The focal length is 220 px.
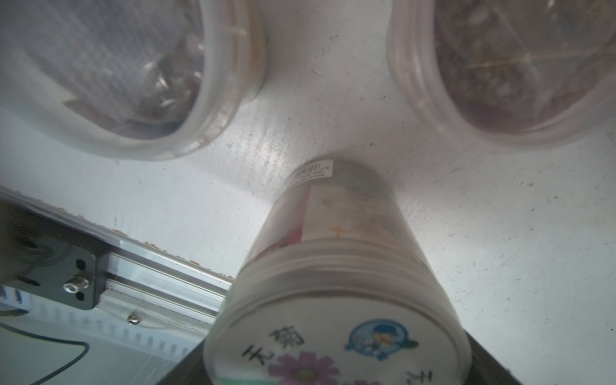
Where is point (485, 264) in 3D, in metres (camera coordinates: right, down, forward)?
(0.126, 0.046, 0.167)

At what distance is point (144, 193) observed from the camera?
13.9 centimetres

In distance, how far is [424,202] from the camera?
0.142 m

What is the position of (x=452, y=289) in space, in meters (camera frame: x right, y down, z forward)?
(0.108, 0.069, 0.180)

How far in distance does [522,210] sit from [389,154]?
10.2 cm

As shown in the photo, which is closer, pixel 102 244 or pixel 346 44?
pixel 346 44

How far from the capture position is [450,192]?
139mm

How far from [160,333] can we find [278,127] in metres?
0.217

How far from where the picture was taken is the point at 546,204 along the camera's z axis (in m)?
0.144

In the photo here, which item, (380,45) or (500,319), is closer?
(380,45)

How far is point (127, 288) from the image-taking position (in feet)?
0.581

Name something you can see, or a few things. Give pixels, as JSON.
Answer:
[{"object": "seed container", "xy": [337, 283]}]

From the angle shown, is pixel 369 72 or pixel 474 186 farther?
pixel 474 186

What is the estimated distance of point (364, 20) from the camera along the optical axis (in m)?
0.098

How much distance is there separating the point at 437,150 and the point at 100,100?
144 mm

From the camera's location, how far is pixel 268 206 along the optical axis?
14.3 cm

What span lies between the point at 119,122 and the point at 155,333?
22.3 cm

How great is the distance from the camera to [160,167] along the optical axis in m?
0.131
